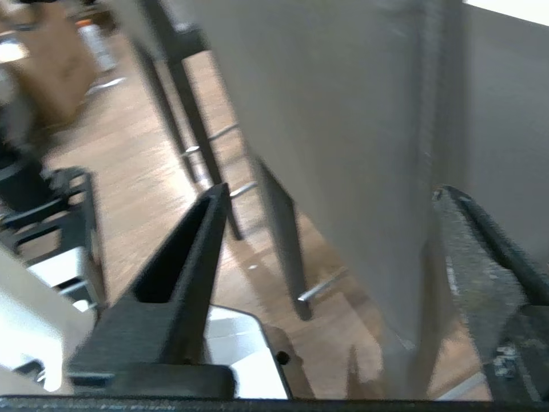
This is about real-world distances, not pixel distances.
How far off is the spot at [363, 312] from the spot at [455, 32]? A rough figure will do.
31 in
How far off is the spot at [229, 346] from the spot at [366, 105]? A rough figure will do.
22 in
How far off is the spot at [421, 93] from the spot at [271, 42]? A rough figure will do.
5 in
Please verify whether the lens is less than 2 in from the spot at [421, 93]. Yes or no?
no
Please tell me the depth of the spot at [363, 312] as seen from the camera. A rough figure will do.
32 in
Camera-to-spot at [455, 32] range? A rough figure will do.
4 in
What's the z-distance of the spot at [271, 42] from the camera? A rough figure will do.
8 in
How far back from the lens is the spot at [366, 105]? A rough figure will do.
6 in
